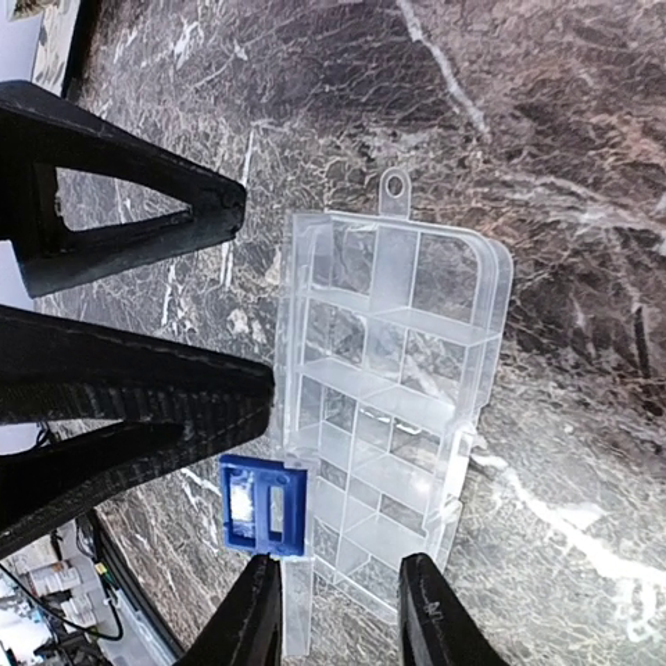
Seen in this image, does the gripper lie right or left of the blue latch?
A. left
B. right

B

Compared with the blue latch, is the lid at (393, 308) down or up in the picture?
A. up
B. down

A

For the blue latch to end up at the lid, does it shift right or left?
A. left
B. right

B

